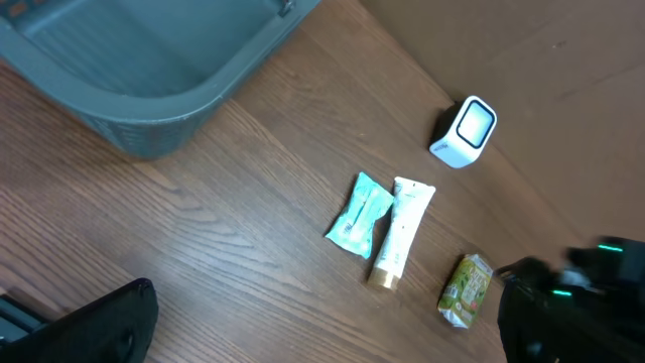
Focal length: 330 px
> The spot at pixel (48,63) is less than 5 inches from camera, true?
No
> The spot at pixel (14,164) or the spot at pixel (311,294), farther from camera? Use a full sentence.
When the spot at pixel (14,164) and the spot at pixel (311,294) are compared by camera distance, the farther is the spot at pixel (311,294).
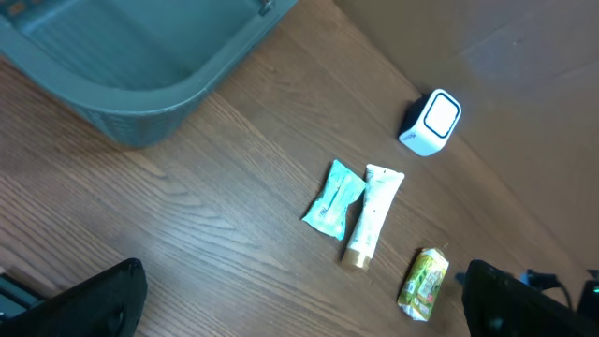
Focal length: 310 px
> The spot at pixel (244,43) is less than 6 inches from camera, true?
No
> The spot at pixel (394,62) or the spot at pixel (226,183), farther from camera? Use a full sentence.
When the spot at pixel (394,62) and the spot at pixel (226,183) are compared by camera distance, the farther is the spot at pixel (394,62).
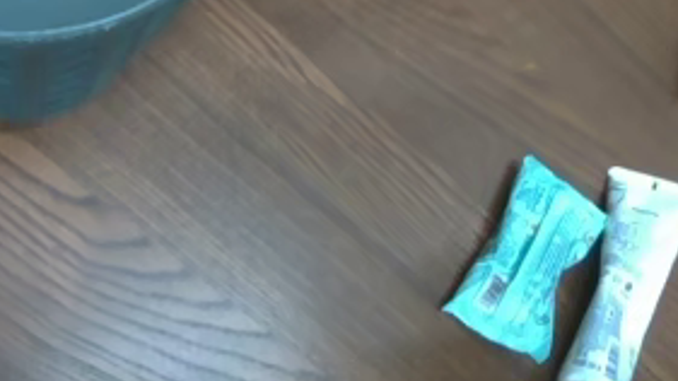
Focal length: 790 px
> The spot at pixel (346,61) is less than 35 inches from camera, true?
Yes
> The spot at pixel (162,196) or the spot at pixel (68,59), farther from camera? Use a full sentence.
When the spot at pixel (162,196) and the spot at pixel (68,59) are compared by camera distance, the farther is the spot at pixel (162,196).
